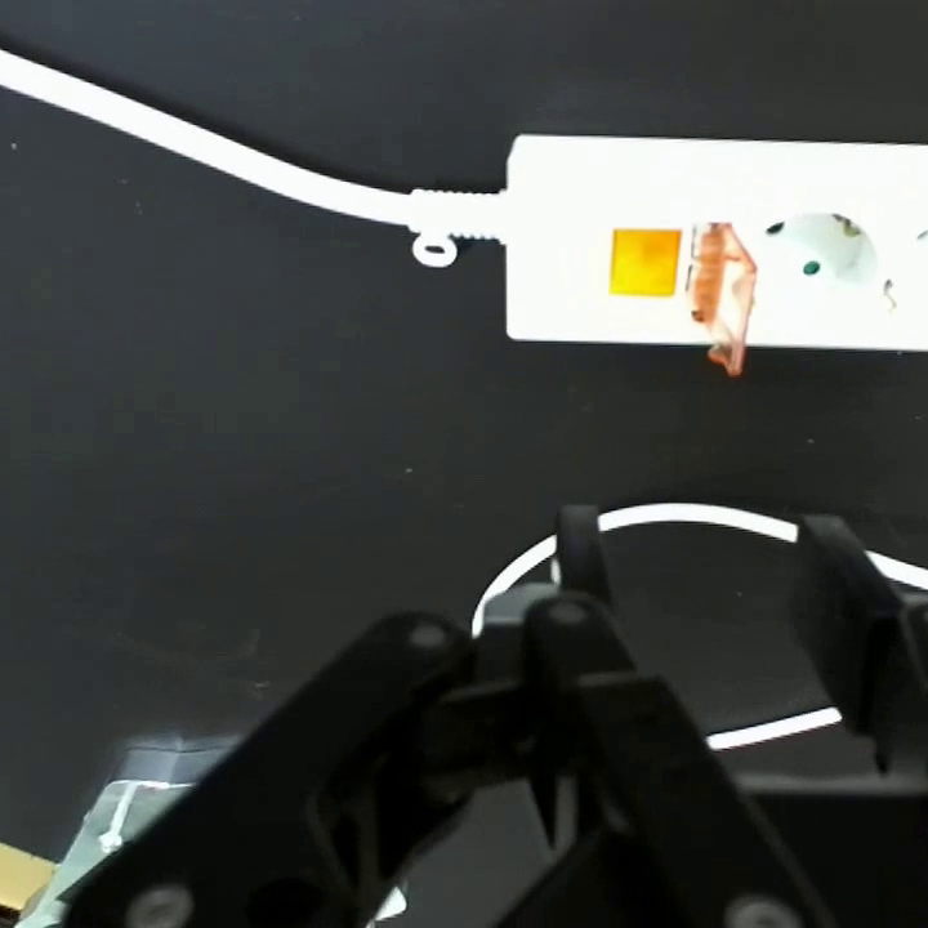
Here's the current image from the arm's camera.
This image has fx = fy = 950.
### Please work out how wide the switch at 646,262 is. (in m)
0.019m

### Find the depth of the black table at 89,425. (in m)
0.359m

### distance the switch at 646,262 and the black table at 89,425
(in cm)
22.2cm

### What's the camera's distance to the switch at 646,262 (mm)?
274mm

